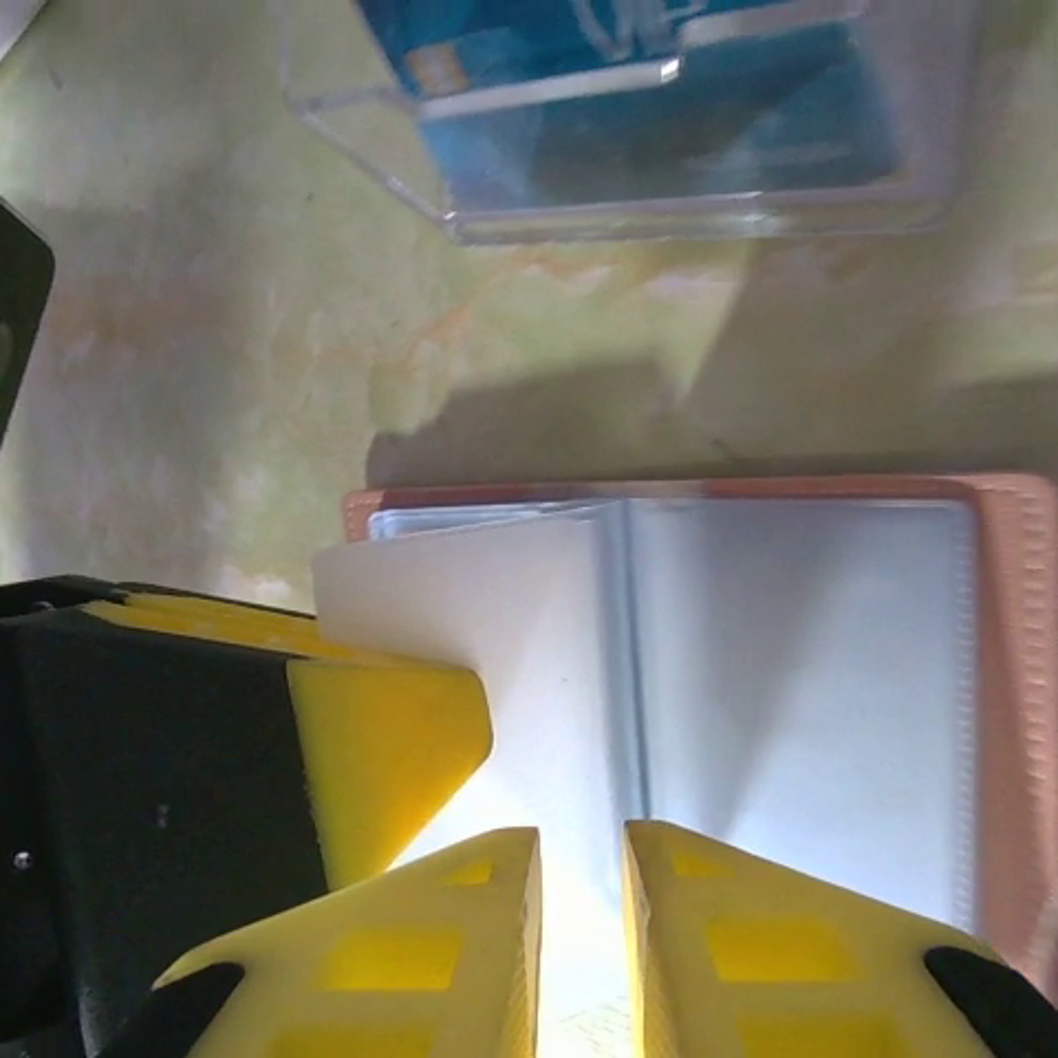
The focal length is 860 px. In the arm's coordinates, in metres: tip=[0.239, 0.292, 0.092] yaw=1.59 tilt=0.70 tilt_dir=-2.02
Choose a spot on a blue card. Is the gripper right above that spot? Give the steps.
Blue card: at (671, 89)
Spot straight below the gripper: (817, 696)
Offset right in the picture ≈ -0.018 m
Offset up in the picture ≈ 0.097 m
Picture right, in the arm's axes = (cos(yaw), sin(yaw)) = (cos(1.59), sin(1.59)) = (-0.019, 1.000)
Picture up, in the arm's axes = (-sin(yaw), cos(yaw)) = (-1.000, -0.019)
Move = offset right × picture right + offset up × picture up = -0.018 × (-0.019, 1.000) + 0.097 × (-1.000, -0.019) = (-0.097, -0.020) m
Target = tip + move = (0.239, 0.292) + (-0.097, -0.020) = (0.142, 0.272) m
Distance to move = √((-0.097)² + (-0.020)²) = 0.099 m
Lined up (within 0.02 m)? 0.099 ≥ 0.02, so no
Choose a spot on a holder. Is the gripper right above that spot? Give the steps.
Holder: at (1001, 662)
Spot straight below the gripper: (817, 696)
Offset right in the picture ≈ 0.027 m
Offset up in the picture ≈ 0.008 m
Picture right, in the arm's axes = (cos(yaw), sin(yaw)) = (cos(1.59), sin(1.59)) = (-0.019, 1.000)
Picture up, in the arm's axes = (-sin(yaw), cos(yaw)) = (-1.000, -0.019)
Move = offset right × picture right + offset up × picture up = 0.027 × (-0.019, 1.000) + 0.008 × (-1.000, -0.019) = (-0.009, 0.027) m
Target = tip + move = (0.239, 0.292) + (-0.009, 0.027) = (0.230, 0.319) m
Distance to move = √((-0.009)² + 0.027²) = 0.028 m
Lined up (within 0.02 m)? 0.028 ≥ 0.02, so no
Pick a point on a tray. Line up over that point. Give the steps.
Tray: at (693, 217)
Spot straight below the gripper: (817, 696)
Offset right in the picture ≈ -0.028 m
Offset up in the picture ≈ 0.085 m
Picture right, in the arm's axes = (cos(yaw), sin(yaw)) = (cos(1.59), sin(1.59)) = (-0.019, 1.000)
Picture up, in the arm's axes = (-sin(yaw), cos(yaw)) = (-1.000, -0.019)
Move = offset right × picture right + offset up × picture up = -0.028 × (-0.019, 1.000) + 0.085 × (-1.000, -0.019) = (-0.084, -0.030) m
Target = tip + move = (0.239, 0.292) + (-0.084, -0.030) = (0.155, 0.262) m
Distance to move = √((-0.084)² + (-0.030)²) = 0.089 m
Lined up to begin with (within 0.02 m)? 0.089 ≥ 0.02, so no
